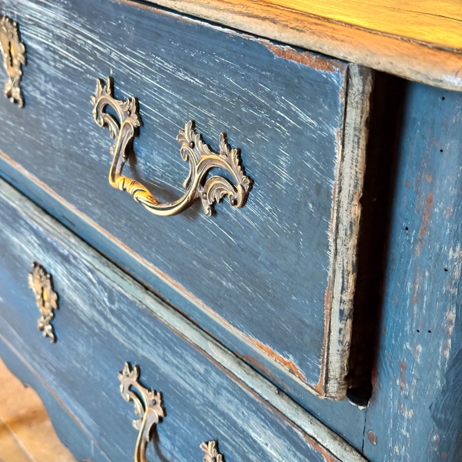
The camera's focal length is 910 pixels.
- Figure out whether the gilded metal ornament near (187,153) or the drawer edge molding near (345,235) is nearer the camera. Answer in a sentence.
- The drawer edge molding is the nearer one.
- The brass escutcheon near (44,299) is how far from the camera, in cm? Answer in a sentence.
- Its depth is about 90.6 cm.
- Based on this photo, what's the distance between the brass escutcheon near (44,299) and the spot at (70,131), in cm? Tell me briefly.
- Just about 25.7 cm.
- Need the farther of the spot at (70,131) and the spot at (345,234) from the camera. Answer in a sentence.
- That's the spot at (70,131).
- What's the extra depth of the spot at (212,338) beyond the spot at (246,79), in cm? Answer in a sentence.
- It's 16.0 cm deeper.
